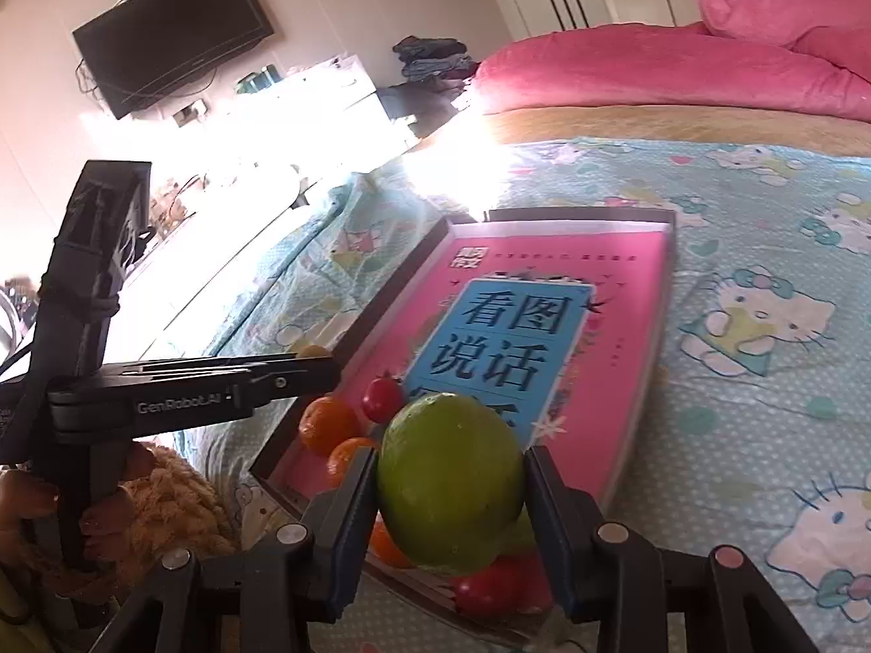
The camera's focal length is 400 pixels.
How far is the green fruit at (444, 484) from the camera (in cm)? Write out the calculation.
Physical size ≈ 4.0 cm
Opposite edges: (377, 484), (523, 484)
Size in pixels = 523 - 377 = 146 px
Depth = focal length * physical size / size in pixels = 400 * 4.0 / 146 = 11.0 cm
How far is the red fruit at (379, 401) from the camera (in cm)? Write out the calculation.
Physical size ≈ 3.1 cm
Opposite edges: (366, 415), (398, 383)
Size in pixels = sqrt((398 - 366)^2 + (415 - 383)^2) = 45 px
Depth = focal length * physical size / size in pixels = 400 * 3.1 / 45 = 27.6 cm
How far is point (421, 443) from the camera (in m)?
0.106
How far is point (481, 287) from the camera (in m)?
0.334
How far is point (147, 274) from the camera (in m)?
0.986
